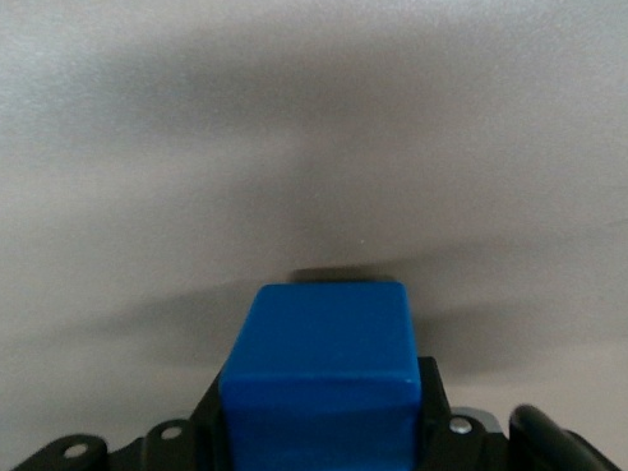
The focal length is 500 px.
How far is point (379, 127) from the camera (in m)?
0.15
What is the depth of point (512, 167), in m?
0.15
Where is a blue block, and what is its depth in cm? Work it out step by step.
Location: (321, 383)
Edge pixels: (221, 393), (420, 393)
Size in pixels = 420 - 221 = 199 px
Real size: about 4.8 cm
Distance = focal length * real size / size in pixels = 500 * 4.8 / 199 = 12.1 cm
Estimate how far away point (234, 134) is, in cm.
15.4
